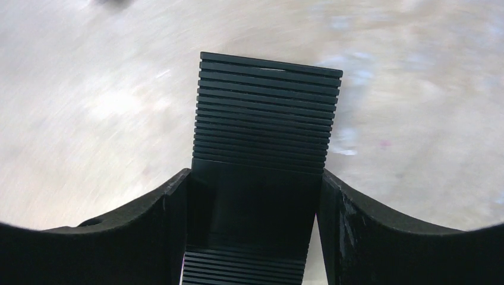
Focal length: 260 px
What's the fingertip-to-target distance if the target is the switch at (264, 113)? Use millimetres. roughly 49 millimetres
